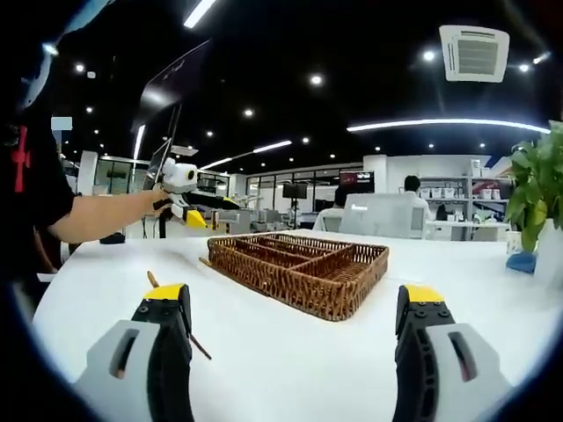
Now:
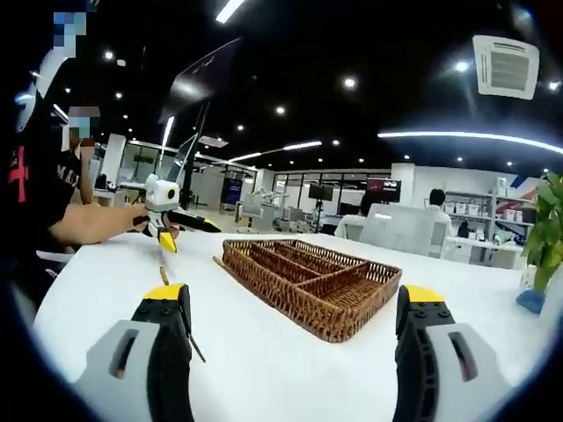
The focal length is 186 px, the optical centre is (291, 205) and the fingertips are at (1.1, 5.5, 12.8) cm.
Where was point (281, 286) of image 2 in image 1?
[274, 272]
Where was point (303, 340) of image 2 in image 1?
[303, 322]
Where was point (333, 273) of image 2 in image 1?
[323, 256]
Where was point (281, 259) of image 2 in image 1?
[268, 251]
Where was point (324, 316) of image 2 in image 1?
[323, 294]
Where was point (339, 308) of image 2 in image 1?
[337, 283]
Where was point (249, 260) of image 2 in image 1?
[237, 254]
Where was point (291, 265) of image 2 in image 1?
[279, 255]
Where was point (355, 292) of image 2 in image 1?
[347, 273]
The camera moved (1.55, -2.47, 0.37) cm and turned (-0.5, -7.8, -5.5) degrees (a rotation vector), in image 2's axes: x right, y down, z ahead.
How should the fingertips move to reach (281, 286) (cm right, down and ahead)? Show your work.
In image 1: (274, 272)
Lens distortion: too large to triangulate
Depth by eye ≈ 25.1 cm
Right of the camera ≈ -1.5 cm
Down from the camera ≈ 11.8 cm
From the fingertips = (right, down, depth) - fingertips = (-1.5, 11.8, 25.1) - (1.1, 5.5, 12.8) = (-2.6, 6.3, 12.3) cm
Between the fingers? no
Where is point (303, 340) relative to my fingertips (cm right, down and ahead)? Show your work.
In image 1: (303, 322)
Lens distortion: too large to triangulate
Depth by eye ≈ 18.5 cm
Right of the camera ≈ 1.6 cm
Down from the camera ≈ 16.8 cm
From the fingertips = (right, down, depth) - fingertips = (1.6, 16.8, 18.5) - (1.1, 5.5, 12.8) = (0.5, 11.3, 5.7) cm
Between the fingers? no
